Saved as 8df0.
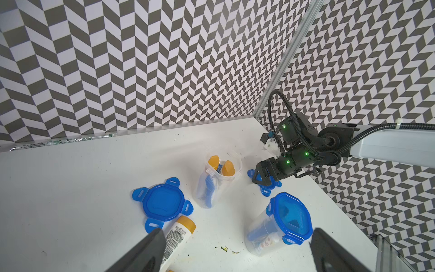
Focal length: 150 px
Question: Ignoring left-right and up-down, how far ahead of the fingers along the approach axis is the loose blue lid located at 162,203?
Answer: 18.7 centimeters

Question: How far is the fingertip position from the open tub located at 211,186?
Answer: 22.8 centimeters

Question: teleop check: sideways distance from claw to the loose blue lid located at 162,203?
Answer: 15.4 centimeters to the left

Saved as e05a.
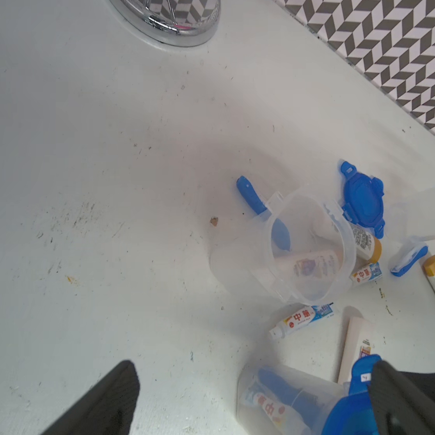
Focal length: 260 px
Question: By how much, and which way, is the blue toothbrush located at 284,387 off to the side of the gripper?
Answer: 3.8 centimeters to the right

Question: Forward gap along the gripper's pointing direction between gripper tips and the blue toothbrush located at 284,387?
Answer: 8.7 centimeters

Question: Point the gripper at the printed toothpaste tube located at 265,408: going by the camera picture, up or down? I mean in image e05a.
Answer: down

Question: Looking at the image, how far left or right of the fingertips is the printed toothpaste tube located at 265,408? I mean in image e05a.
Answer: 2.1 centimeters to the right

